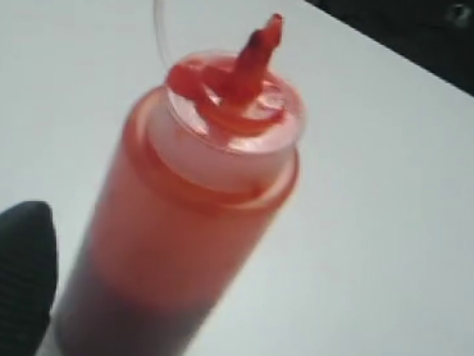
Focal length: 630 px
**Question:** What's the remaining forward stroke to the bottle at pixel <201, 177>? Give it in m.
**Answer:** Looks like 0.087 m.

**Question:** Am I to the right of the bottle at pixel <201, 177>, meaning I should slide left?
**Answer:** Yes.

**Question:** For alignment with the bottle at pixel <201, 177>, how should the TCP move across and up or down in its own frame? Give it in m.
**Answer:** It's 0.034 m to the left and 0.027 m down.

